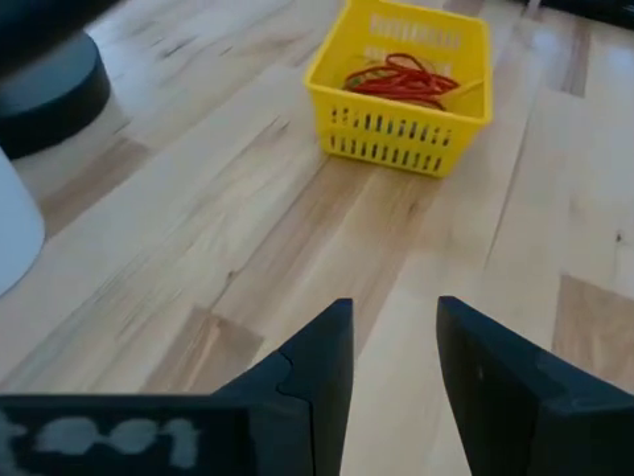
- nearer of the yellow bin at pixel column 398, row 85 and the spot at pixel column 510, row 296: The spot at pixel column 510, row 296
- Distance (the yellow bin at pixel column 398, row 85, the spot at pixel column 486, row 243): 147 mm
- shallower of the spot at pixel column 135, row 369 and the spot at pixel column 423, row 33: The spot at pixel column 135, row 369
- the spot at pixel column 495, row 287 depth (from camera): 232 mm
